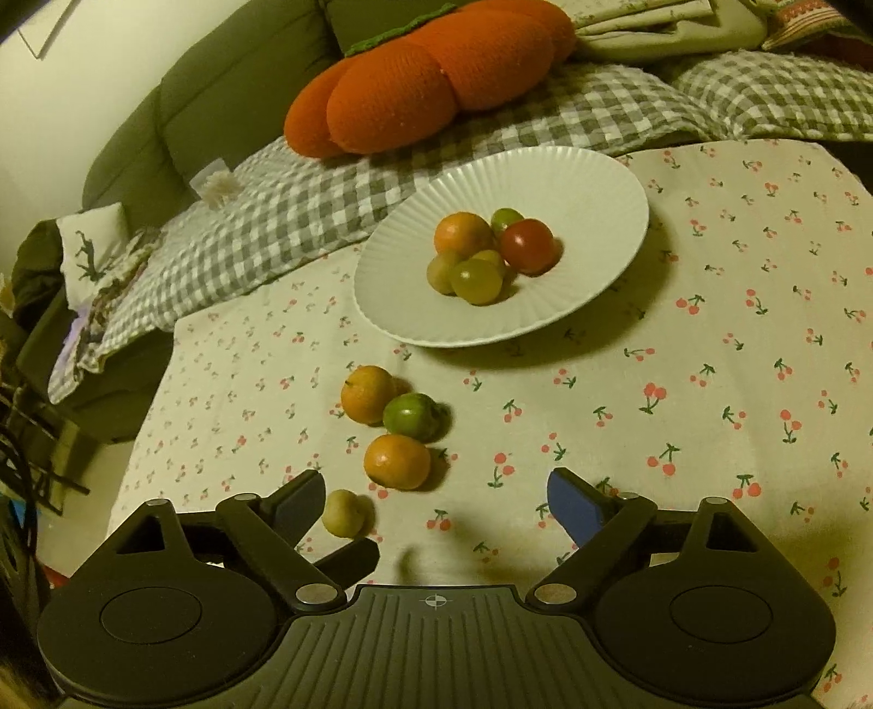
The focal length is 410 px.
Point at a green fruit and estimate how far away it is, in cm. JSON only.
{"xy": [410, 414], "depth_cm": 22.0}
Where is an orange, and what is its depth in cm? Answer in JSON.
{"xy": [395, 461], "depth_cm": 20.1}
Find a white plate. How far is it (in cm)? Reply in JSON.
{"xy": [592, 203], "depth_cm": 25.0}
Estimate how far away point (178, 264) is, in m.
0.492
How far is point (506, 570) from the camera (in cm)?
16.9
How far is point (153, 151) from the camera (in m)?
0.821
